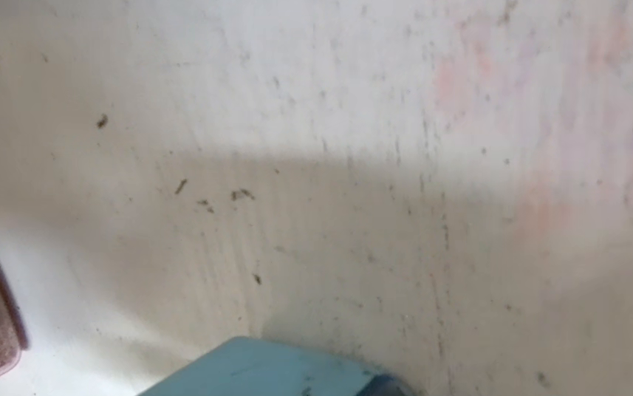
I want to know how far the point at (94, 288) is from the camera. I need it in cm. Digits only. 17
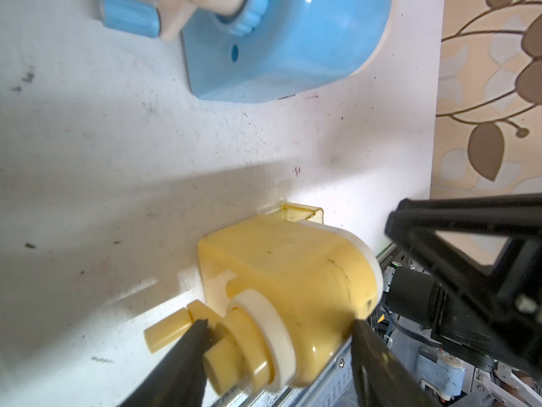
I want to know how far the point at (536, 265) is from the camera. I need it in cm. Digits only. 10
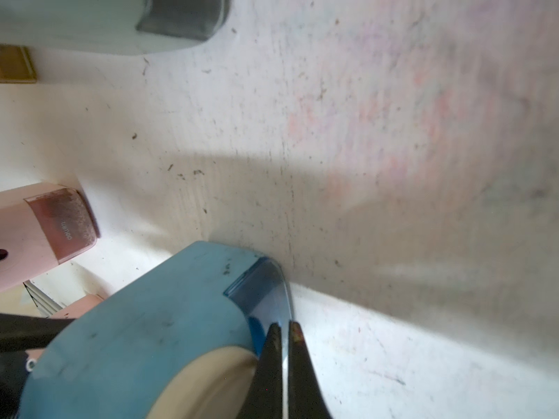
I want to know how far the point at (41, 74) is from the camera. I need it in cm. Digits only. 15
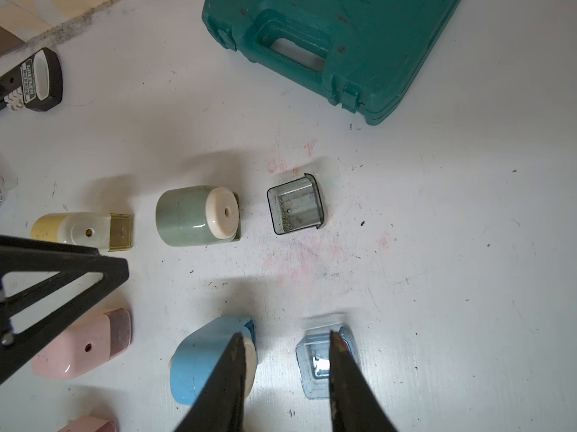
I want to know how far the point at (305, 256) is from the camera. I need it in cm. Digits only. 28
